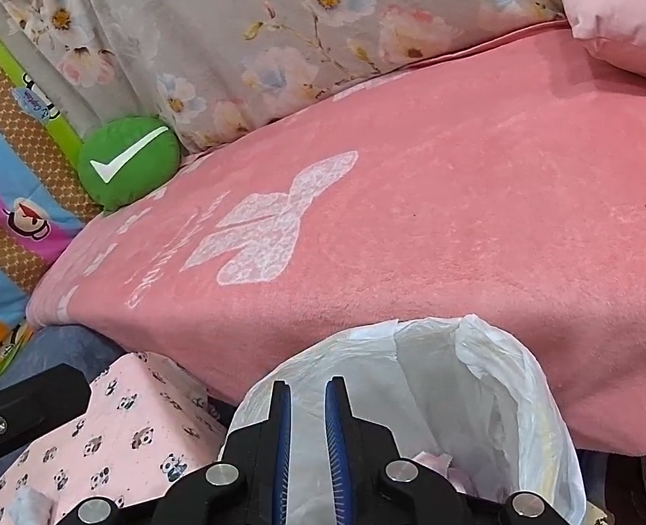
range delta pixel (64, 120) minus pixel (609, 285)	35.3 inches
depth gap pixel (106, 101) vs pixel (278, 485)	42.2 inches
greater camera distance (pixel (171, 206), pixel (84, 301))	pixel (171, 206)
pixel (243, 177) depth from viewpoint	30.6 inches
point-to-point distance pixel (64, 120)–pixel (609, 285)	58.2 inches
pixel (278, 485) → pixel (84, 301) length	31.9 inches
